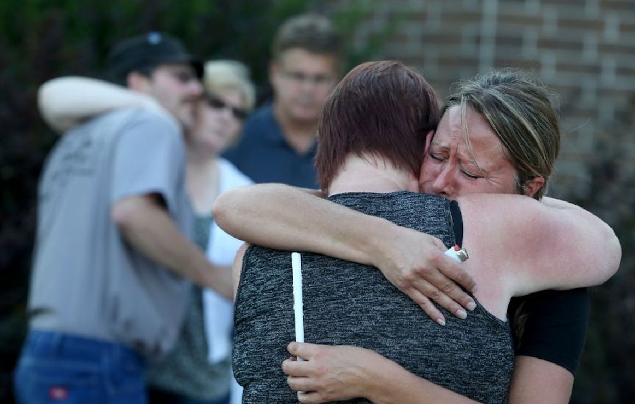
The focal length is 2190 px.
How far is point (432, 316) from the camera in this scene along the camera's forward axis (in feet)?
14.5

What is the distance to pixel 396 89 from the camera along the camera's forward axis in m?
4.88

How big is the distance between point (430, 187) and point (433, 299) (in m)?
0.50

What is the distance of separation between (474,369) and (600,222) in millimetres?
708

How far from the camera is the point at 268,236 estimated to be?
4.76 meters

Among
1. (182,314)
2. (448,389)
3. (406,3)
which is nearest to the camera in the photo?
(448,389)

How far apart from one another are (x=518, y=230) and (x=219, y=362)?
5.02m

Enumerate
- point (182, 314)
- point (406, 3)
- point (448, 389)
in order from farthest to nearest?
point (406, 3) → point (182, 314) → point (448, 389)

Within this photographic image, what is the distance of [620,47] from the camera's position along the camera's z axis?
14.1 meters

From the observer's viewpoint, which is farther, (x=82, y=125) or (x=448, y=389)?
(x=82, y=125)

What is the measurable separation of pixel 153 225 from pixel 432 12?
245 inches

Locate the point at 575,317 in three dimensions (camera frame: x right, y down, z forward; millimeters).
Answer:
(567, 254, 4804)

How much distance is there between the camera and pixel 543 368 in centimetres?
471

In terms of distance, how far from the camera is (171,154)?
8762mm

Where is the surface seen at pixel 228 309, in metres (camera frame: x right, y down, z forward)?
(-0.39, 0.47, 9.57)

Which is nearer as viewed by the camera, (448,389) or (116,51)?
(448,389)

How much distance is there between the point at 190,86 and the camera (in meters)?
10.1

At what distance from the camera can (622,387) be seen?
432 inches

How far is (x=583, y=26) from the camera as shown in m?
14.1

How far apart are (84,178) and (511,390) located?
4.33m

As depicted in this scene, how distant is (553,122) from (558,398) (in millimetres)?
631

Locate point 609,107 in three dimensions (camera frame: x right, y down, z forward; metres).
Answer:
(1.84, -0.59, 13.80)

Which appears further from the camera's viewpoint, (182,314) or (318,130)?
(182,314)
